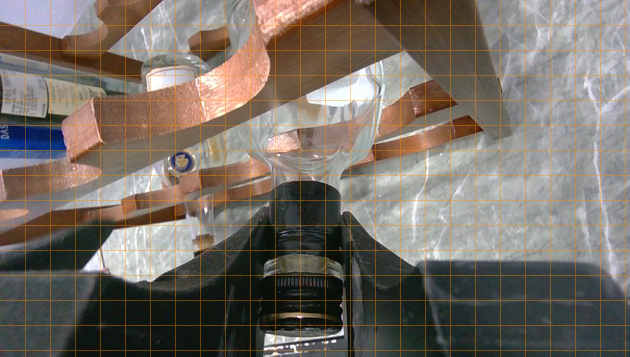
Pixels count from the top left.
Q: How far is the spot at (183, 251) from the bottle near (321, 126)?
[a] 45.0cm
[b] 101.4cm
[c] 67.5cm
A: a
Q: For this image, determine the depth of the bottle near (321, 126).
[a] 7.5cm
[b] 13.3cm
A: b
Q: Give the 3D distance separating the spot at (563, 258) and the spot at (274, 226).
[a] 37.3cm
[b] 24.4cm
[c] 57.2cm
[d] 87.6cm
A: b
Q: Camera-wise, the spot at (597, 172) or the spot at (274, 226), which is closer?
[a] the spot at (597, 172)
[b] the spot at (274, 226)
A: b
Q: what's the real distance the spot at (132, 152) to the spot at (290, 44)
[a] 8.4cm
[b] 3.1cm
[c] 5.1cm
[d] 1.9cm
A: a
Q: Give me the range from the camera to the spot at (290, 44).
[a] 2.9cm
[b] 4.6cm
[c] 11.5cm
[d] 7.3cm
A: d
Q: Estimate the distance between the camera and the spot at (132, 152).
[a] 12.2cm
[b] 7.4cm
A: a
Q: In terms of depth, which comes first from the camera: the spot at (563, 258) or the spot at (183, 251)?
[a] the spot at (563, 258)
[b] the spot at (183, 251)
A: a
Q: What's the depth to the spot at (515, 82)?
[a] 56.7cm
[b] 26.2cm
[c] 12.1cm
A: b
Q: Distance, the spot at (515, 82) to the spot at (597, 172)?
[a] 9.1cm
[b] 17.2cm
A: a
